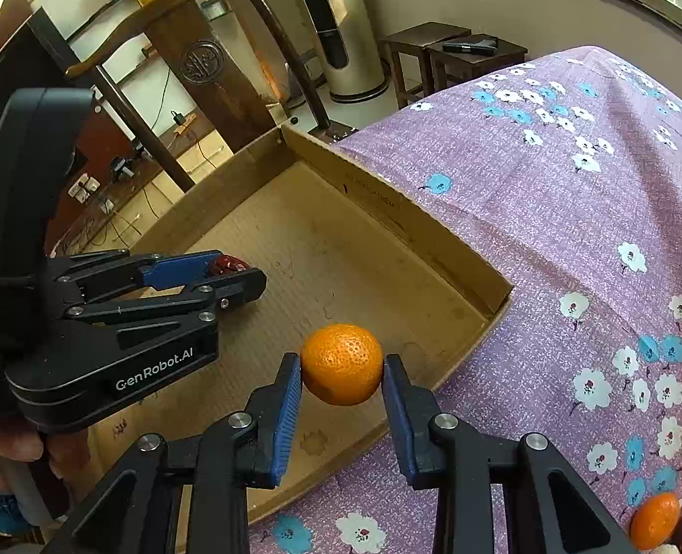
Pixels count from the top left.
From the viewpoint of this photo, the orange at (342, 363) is 11.1 centimetres away.
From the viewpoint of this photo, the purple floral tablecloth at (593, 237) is 15.5 centimetres away.
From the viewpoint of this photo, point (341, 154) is 17.8 centimetres away.
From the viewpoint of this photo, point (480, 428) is 13.0 centimetres away.
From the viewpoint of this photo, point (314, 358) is 11.5 centimetres away.
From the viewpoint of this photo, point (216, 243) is 22.2 centimetres away.
